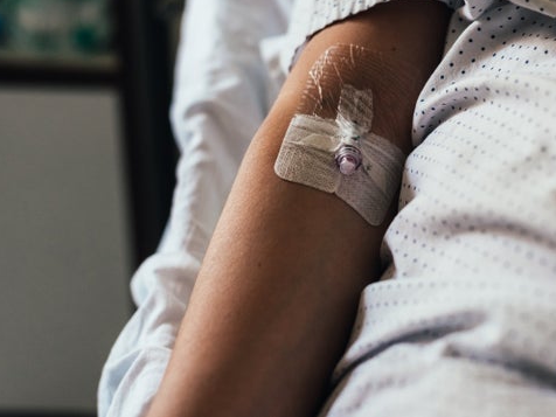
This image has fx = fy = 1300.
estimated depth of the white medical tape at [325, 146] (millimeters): 686
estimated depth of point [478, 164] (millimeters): 652
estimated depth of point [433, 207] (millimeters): 649
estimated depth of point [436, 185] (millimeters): 659
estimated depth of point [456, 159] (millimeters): 661
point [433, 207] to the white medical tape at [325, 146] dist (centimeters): 7.3
